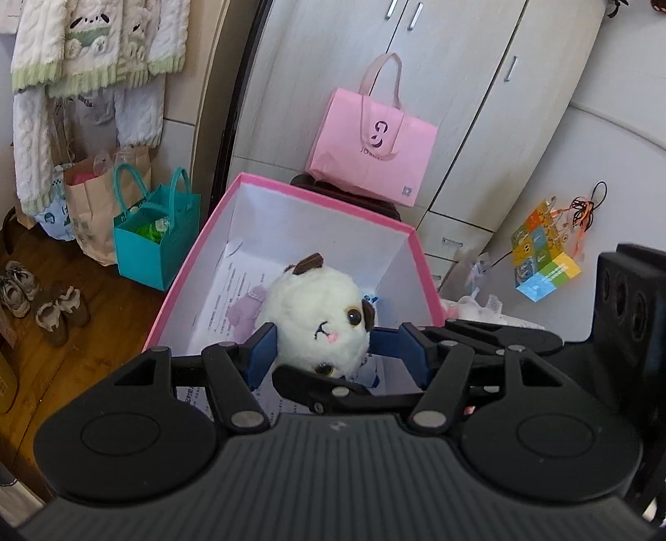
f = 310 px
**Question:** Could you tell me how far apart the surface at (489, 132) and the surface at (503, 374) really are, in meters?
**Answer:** Around 1.059 meters.

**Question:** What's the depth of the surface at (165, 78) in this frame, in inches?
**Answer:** I'd say 31.2 inches.

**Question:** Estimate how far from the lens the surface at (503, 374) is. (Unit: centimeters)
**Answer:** 7.9 centimeters, roughly.

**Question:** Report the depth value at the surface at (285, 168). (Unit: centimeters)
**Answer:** Around 97.0 centimeters.

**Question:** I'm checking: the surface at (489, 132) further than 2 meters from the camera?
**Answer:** no

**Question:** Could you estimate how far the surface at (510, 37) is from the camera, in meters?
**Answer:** The surface at (510, 37) sits about 0.683 meters away.

